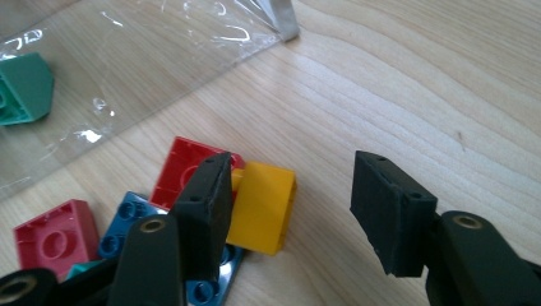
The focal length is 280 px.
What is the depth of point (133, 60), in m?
0.16
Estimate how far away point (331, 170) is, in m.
0.13
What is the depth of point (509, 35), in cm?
13.9
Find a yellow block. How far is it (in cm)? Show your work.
Position in the image: (267, 185)
Opposite edges: (249, 248), (268, 165)
Size in pixels = sqrt((268 - 249)**2 + (248 - 165)**2) = 85 px
Actual size ~ 3.1 cm
Distance from the camera = focal length * actual size / size in pixels = 280 * 3.1 / 85 = 10.2 cm
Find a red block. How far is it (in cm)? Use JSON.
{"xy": [56, 239], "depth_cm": 13.2}
